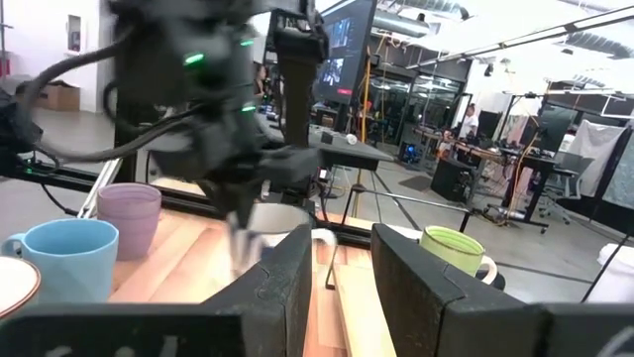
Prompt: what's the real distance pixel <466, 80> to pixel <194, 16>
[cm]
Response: around 583.7 cm

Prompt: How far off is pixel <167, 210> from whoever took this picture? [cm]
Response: around 67.0 cm

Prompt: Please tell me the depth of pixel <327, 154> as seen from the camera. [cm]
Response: around 106.7 cm

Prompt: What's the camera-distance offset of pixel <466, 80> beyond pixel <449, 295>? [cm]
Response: around 518.7 cm

